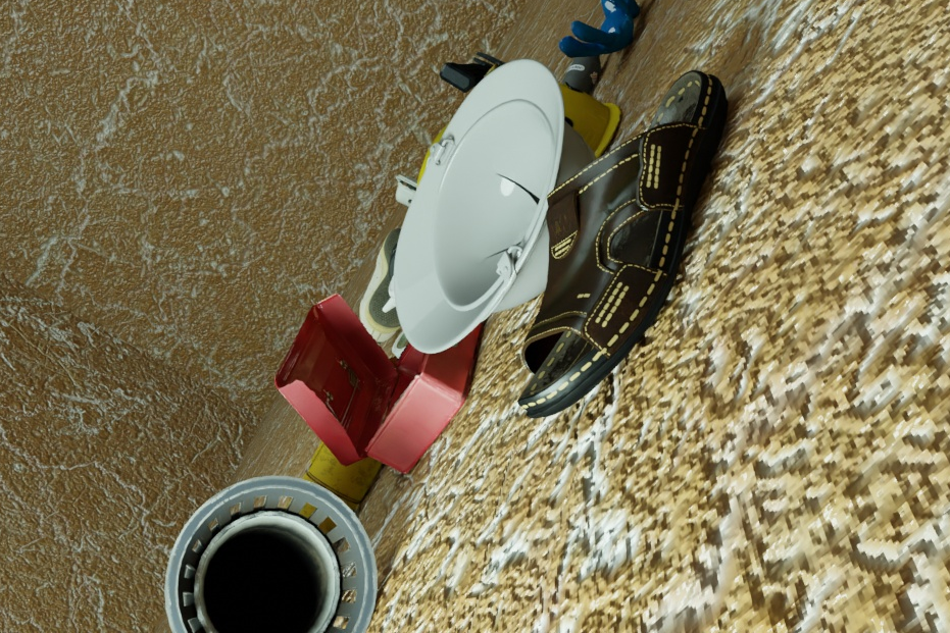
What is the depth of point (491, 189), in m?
0.745
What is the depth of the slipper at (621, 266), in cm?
60.1
